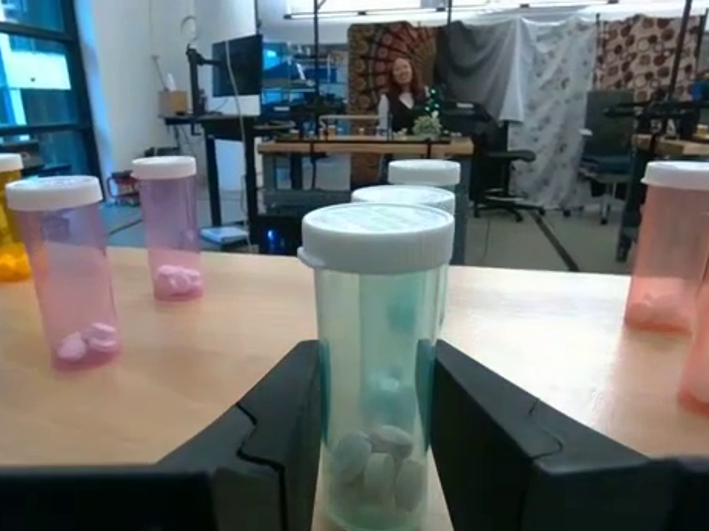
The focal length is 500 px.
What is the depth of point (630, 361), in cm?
16.9
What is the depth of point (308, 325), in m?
0.201
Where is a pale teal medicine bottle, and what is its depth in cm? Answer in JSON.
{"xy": [375, 250], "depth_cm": 8.0}
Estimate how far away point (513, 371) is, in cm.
16.5
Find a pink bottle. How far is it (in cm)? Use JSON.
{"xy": [52, 204], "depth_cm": 14.9}
